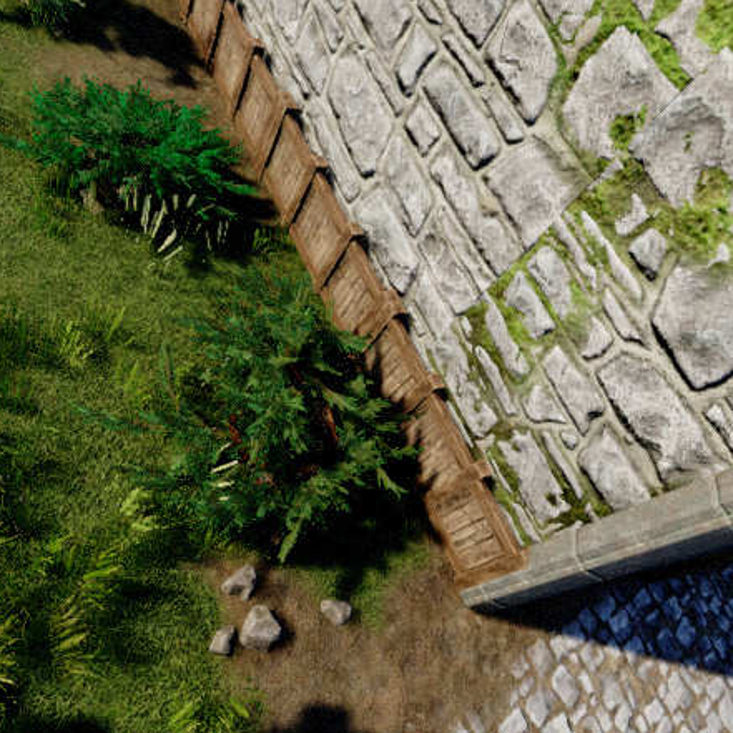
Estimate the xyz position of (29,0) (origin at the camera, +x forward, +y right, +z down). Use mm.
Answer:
(6988, -3922, -4315)

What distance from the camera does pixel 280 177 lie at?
7.23m

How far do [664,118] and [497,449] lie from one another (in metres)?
3.08

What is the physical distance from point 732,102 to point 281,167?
17.5 feet

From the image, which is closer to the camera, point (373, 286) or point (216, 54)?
point (373, 286)

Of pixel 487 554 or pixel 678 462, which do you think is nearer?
pixel 678 462

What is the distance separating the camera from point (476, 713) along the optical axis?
502 cm

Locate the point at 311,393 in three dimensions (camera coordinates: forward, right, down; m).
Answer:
(4.96, -0.47, 0.25)

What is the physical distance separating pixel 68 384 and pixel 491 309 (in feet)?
12.7

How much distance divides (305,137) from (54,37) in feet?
10.8

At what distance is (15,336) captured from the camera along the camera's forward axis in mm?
5126

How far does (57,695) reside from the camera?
394 cm

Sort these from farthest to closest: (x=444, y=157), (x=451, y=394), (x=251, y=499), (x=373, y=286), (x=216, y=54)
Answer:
1. (x=216, y=54)
2. (x=373, y=286)
3. (x=451, y=394)
4. (x=444, y=157)
5. (x=251, y=499)

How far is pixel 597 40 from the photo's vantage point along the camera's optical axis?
3.70 m

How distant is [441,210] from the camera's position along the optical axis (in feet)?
17.1

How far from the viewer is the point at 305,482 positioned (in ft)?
15.5

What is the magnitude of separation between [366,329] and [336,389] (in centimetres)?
96

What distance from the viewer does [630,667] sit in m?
6.04

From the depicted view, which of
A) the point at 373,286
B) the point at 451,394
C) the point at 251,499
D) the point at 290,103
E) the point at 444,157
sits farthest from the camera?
the point at 290,103

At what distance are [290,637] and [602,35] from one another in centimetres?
538

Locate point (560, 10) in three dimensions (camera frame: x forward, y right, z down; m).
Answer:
(3.89, 1.46, -2.64)

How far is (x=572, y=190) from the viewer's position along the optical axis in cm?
404
